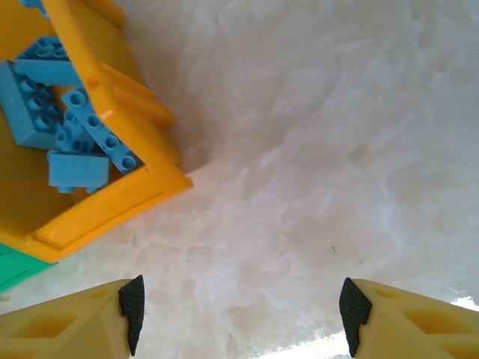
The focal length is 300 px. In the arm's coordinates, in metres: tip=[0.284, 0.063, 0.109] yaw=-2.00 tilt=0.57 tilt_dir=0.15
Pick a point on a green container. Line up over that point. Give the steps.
Green container: pixel (19, 265)
Spot straight below the gripper: (291, 241)
Offset right in the image ≈ -0.182 m
Offset up in the image ≈ -0.021 m
Image right, in the arm's axes = (cos(yaw), sin(yaw)) = (cos(-2.00), sin(-2.00)) = (-0.416, -0.909)
Image up, in the arm's axes = (-sin(yaw), cos(yaw)) = (0.909, -0.416)
Move = offset right × image right + offset up × image up = -0.182 × (-0.416, -0.909) + (-0.021) × (0.909, -0.416) = (0.057, 0.174) m
Goal = tip + move = (0.284, 0.063) + (0.057, 0.174) = (0.341, 0.237) m
Length of the move = √(0.057² + 0.174²) = 0.183 m
Lined up before the move (within 0.02 m)? 0.183 ≥ 0.02, so no
